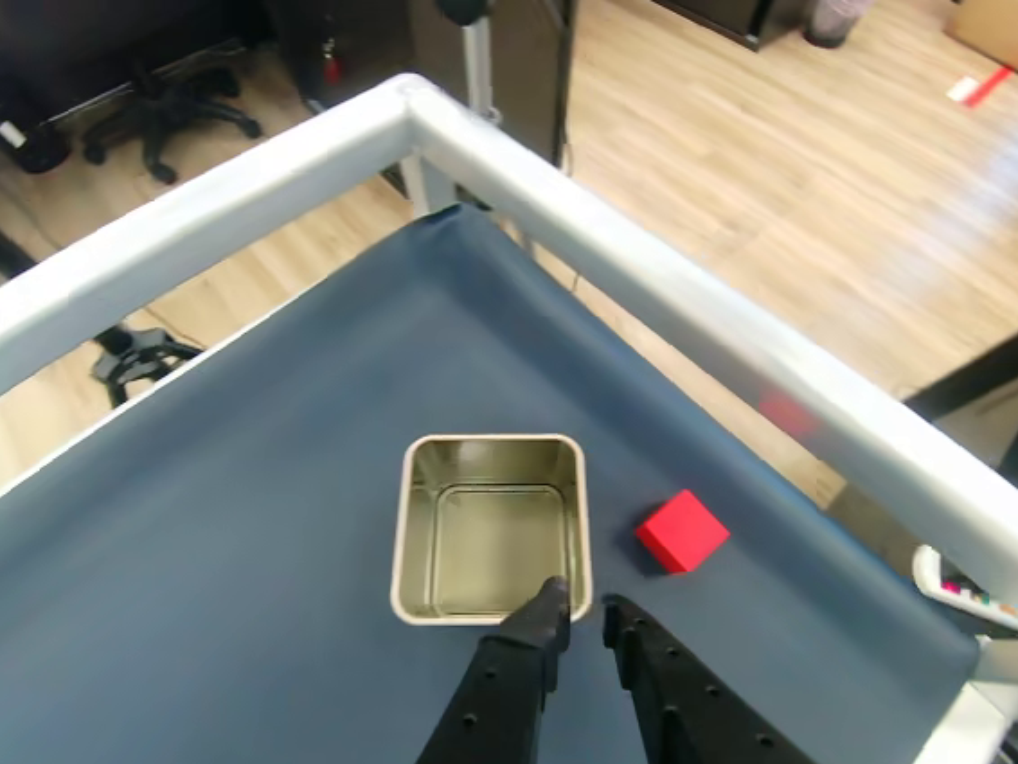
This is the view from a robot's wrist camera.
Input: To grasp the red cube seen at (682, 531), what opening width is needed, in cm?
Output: 3.4 centimetres.
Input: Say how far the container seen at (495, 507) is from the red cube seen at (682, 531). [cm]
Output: 9.2 centimetres.
